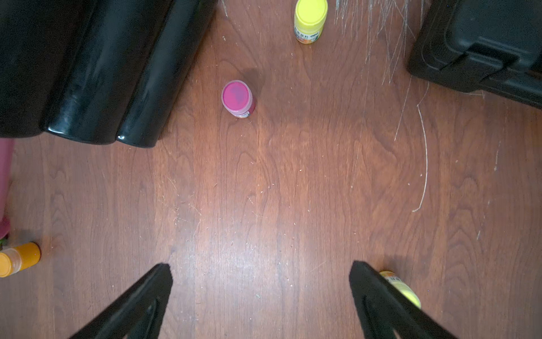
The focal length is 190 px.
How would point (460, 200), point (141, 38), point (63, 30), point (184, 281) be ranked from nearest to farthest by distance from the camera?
point (63, 30)
point (141, 38)
point (460, 200)
point (184, 281)

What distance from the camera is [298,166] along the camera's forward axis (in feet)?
0.772

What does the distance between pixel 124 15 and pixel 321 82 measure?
0.637ft

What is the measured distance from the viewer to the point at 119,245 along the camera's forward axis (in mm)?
271

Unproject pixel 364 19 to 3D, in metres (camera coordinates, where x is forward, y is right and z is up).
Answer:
(0.219, 0.117, 0.159)

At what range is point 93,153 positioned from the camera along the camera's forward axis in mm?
270

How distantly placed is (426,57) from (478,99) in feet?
0.293

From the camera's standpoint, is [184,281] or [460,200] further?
[184,281]

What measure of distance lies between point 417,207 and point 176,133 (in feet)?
1.015

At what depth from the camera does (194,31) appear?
207 millimetres

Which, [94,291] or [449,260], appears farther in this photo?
[94,291]

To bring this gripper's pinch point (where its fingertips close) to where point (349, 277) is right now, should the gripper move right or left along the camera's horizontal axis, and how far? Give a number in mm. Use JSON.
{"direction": "right", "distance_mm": 48}

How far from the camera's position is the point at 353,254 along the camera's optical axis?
0.759ft

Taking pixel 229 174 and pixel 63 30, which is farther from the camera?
pixel 229 174

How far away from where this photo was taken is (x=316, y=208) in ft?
0.770

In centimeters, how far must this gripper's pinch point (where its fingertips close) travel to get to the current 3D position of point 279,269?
16.6

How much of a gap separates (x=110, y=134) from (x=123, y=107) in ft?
0.084

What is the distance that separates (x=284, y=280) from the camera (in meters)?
0.244

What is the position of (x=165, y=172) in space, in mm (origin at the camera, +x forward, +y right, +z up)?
(258, -132, -6)

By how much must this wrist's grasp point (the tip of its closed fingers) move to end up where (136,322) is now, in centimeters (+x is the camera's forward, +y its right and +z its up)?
(-2.8, -4.6, -0.1)

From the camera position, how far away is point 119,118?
0.589ft

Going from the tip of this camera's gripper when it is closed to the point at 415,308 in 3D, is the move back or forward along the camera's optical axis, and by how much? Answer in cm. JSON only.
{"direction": "back", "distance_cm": 2.7}

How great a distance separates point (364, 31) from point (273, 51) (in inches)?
4.14

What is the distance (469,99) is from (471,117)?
0.062 feet

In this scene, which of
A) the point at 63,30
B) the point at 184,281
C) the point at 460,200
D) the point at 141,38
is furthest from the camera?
the point at 184,281

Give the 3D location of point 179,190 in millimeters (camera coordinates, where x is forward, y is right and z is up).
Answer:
(257, -113, -29)

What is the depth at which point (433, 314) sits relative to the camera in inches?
8.75
